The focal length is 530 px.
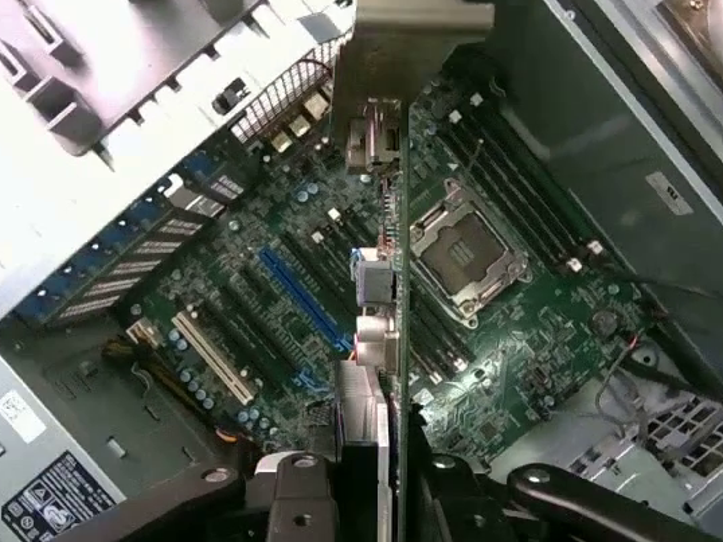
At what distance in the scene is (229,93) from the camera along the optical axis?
0.255m

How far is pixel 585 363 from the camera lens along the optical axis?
16.72 inches

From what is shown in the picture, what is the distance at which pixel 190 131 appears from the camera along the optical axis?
0.254 metres

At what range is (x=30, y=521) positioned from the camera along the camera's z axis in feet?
0.850

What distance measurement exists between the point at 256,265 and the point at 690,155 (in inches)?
11.26

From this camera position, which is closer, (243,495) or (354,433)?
(243,495)

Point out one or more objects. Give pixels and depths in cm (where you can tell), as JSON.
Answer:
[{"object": "gpu", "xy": [368, 331]}, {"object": "motherboard", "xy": [538, 305], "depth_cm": 42.0}]

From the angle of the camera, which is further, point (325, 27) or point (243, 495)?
point (325, 27)

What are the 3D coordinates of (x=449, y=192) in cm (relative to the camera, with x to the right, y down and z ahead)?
(6.7, -6.0, 41.2)

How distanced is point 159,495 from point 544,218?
14.92 inches

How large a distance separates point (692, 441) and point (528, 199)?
0.672 ft

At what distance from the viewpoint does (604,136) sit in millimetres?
319

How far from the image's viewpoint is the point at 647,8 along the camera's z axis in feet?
1.429

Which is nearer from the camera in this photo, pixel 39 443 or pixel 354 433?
pixel 354 433

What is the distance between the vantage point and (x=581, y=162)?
370mm

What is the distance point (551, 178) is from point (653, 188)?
10.1 centimetres

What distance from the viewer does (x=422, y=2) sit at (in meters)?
0.087

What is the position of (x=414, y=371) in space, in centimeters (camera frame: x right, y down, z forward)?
(4.1, 7.8, 41.5)
